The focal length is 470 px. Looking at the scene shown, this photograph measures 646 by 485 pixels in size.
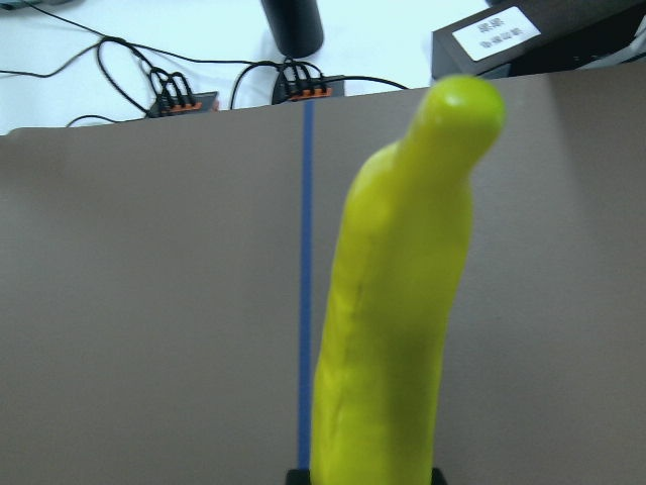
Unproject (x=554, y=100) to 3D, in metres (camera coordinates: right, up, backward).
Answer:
(0.215, 0.131, -0.432)

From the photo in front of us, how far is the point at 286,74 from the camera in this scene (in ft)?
1.923

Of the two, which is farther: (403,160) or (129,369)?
(129,369)

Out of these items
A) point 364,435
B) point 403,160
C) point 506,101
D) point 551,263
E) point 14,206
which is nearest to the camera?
point 403,160

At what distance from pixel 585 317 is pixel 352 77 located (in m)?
0.377

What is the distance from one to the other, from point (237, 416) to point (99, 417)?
122 millimetres

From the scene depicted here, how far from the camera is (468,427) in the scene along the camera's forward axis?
0.339 metres

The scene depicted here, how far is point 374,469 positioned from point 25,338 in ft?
1.353

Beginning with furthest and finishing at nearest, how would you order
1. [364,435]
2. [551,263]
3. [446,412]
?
[551,263]
[446,412]
[364,435]

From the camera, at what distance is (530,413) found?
33.6cm

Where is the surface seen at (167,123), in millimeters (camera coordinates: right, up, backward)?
(-170, 127, -506)

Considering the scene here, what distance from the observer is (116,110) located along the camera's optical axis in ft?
2.222

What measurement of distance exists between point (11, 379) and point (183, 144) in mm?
273

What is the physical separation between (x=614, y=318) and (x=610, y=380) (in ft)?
0.152

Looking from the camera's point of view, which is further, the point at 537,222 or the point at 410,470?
the point at 537,222

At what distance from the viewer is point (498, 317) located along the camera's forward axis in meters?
0.366

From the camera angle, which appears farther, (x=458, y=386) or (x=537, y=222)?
(x=537, y=222)

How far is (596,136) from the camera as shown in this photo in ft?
1.349

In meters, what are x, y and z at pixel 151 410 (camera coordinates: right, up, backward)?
(-0.142, -0.141, -0.386)

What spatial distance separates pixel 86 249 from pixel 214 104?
0.849ft

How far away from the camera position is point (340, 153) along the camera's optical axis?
1.481 ft

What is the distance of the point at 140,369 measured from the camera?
402mm

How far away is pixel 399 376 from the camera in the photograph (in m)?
0.140
